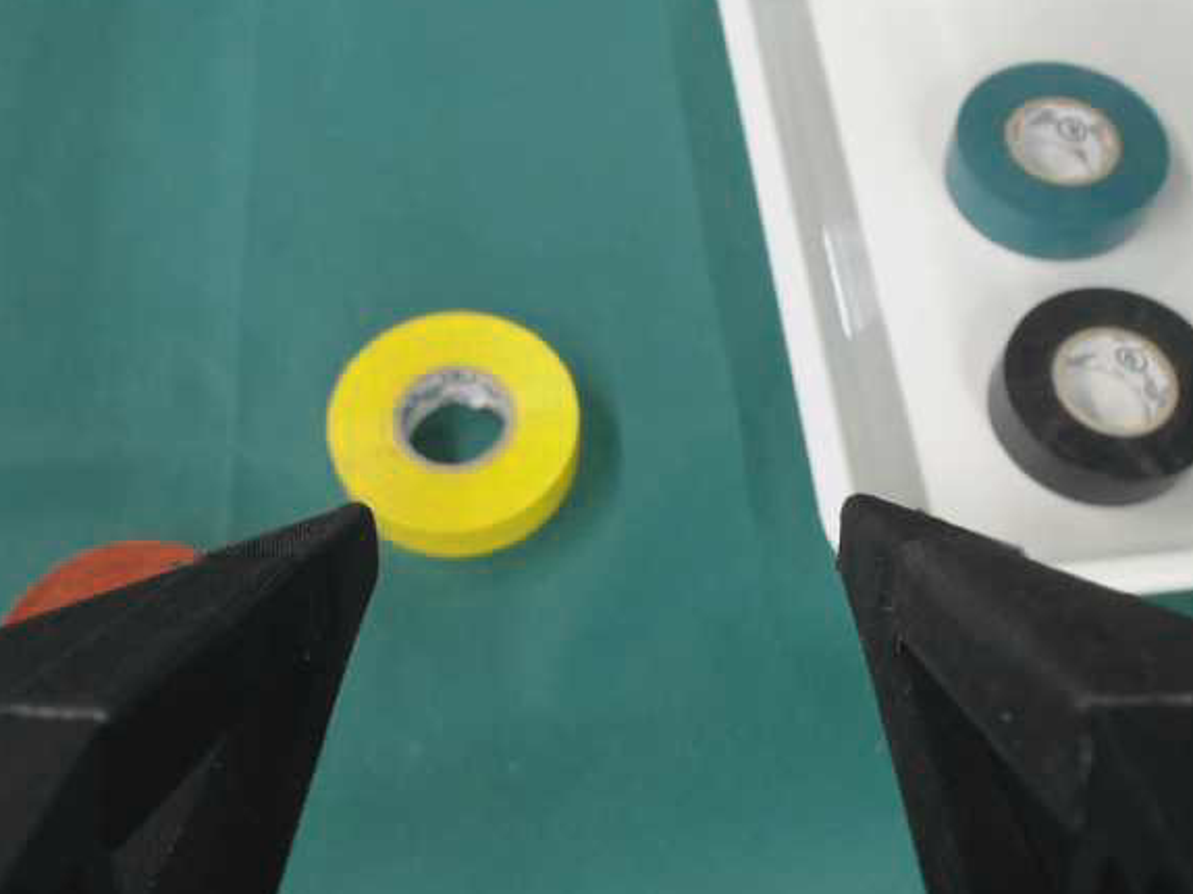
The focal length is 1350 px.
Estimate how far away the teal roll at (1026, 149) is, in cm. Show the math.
True span ~ 6.6 cm
Endpoints: (957, 122), (1150, 199)
Span in the image = sqrt((1150 - 957)**2 + (199 - 122)**2) = 208 px
Distance = focal length * true span / span in the image = 1350 * 6.6 / 208 = 42.8 cm
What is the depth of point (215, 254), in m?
0.436
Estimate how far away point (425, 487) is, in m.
0.384
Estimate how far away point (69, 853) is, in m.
0.087
